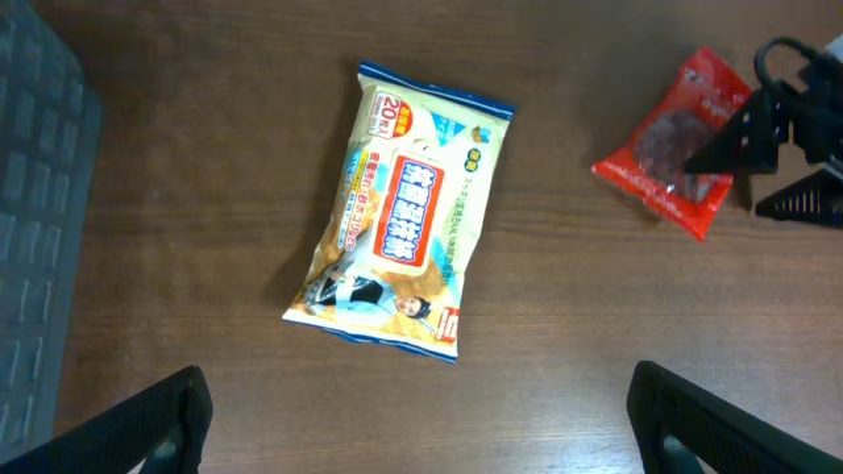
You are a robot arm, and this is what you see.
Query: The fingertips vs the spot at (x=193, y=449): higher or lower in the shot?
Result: higher
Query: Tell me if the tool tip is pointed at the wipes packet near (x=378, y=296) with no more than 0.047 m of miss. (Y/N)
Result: N
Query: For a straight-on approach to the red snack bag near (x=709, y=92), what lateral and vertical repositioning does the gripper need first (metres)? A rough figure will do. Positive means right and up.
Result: 0.27, 0.02
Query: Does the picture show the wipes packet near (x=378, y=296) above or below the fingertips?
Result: above
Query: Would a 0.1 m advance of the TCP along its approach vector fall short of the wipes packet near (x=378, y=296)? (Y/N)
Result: Y
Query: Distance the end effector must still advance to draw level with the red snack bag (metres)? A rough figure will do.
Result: 0.35
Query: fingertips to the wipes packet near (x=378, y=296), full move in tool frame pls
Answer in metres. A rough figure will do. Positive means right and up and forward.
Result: -0.03, -0.11, 0.20
